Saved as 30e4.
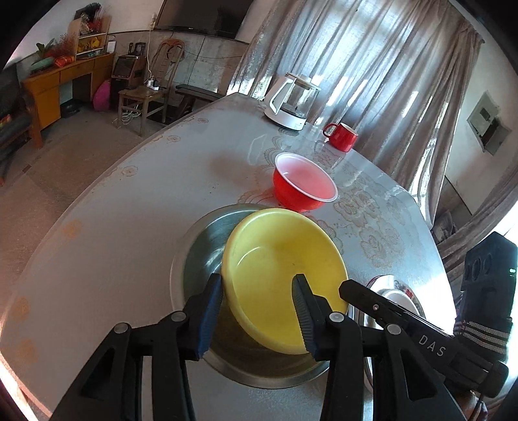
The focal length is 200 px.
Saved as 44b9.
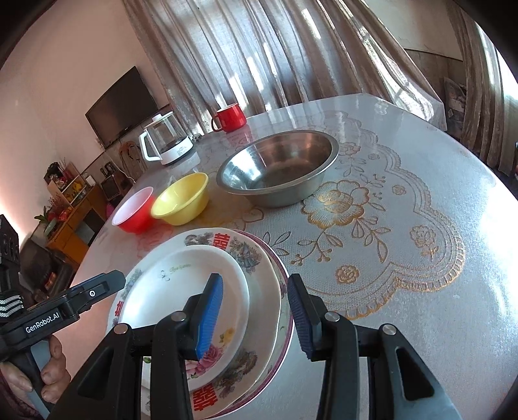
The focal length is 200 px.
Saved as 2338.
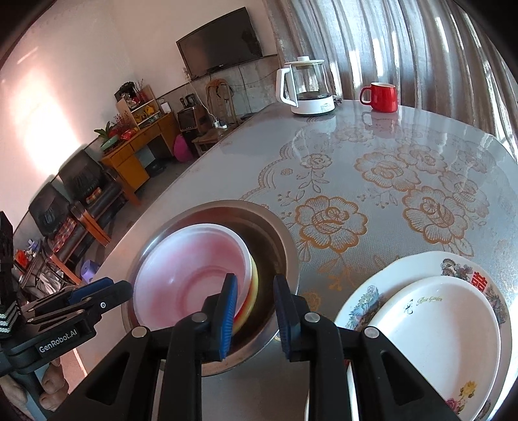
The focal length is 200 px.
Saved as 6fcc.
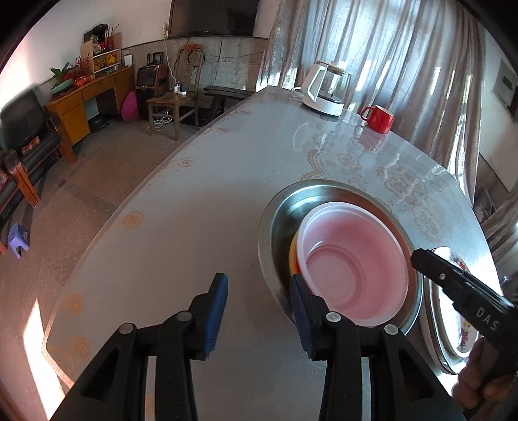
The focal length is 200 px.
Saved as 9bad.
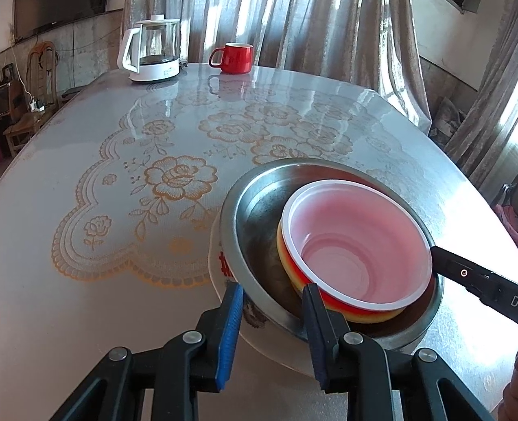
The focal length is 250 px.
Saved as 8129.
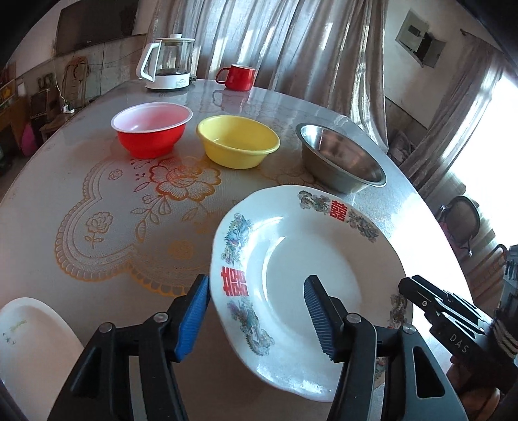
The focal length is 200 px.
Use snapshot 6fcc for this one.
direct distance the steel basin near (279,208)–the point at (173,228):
11.3 cm
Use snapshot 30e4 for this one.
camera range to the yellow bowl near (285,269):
17.3 cm
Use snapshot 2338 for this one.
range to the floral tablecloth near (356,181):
25.6 cm
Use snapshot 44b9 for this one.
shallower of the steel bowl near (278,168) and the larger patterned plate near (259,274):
the larger patterned plate
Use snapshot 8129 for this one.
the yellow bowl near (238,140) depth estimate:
29.0 cm
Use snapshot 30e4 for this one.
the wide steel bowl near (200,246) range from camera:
16.3 cm
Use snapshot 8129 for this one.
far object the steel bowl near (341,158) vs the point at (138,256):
the steel bowl near (341,158)
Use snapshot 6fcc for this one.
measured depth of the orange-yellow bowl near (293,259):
13.9 cm
